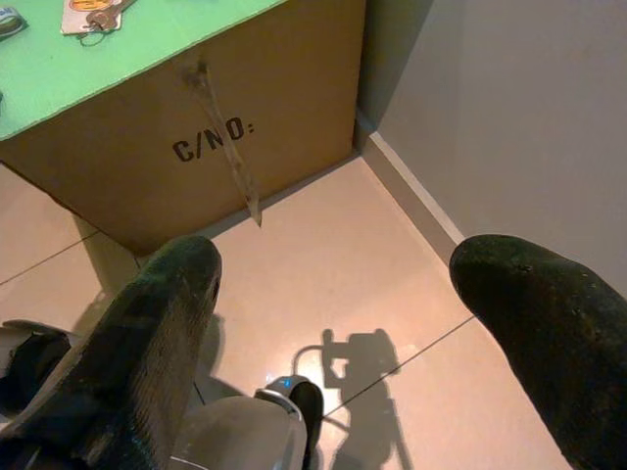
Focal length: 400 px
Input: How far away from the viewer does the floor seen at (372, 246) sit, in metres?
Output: 0.777
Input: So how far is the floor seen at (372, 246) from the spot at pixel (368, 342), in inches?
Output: 7.1
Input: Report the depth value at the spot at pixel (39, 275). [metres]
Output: 0.807
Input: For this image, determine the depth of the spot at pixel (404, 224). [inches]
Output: 31.0
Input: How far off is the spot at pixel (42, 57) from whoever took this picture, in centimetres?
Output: 34.1
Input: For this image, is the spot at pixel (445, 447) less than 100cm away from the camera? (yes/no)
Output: yes
